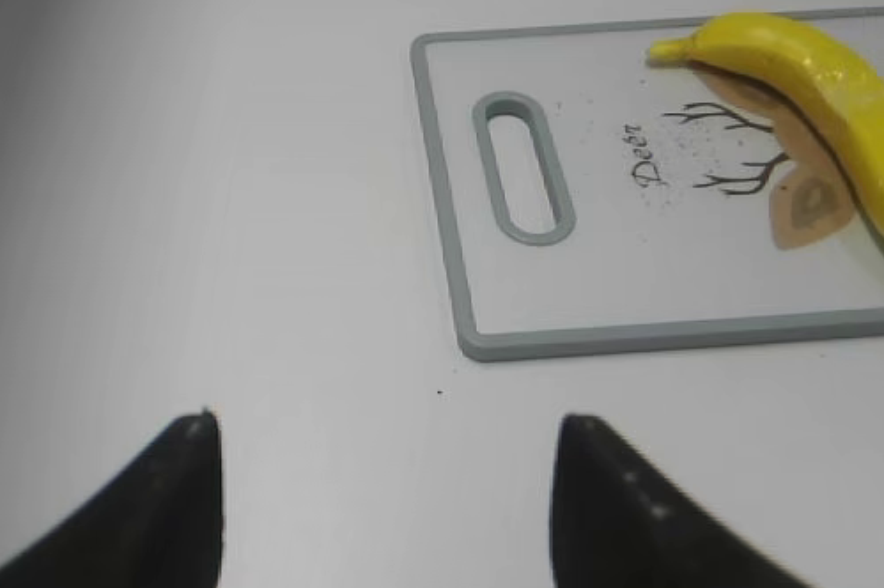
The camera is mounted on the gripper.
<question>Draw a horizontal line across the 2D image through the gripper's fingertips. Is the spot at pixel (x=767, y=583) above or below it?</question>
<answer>below</answer>
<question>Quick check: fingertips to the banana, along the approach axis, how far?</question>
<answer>32.4 centimeters</answer>
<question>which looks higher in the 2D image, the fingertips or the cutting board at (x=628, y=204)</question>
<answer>the cutting board at (x=628, y=204)</answer>
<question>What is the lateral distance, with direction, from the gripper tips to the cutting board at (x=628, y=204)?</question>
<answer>12.6 centimeters to the right</answer>
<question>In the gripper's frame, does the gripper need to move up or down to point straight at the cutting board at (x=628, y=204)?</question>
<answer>down</answer>
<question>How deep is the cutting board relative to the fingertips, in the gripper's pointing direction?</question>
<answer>32.0 centimeters</answer>
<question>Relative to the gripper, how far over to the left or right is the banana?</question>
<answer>24.0 centimeters to the right</answer>
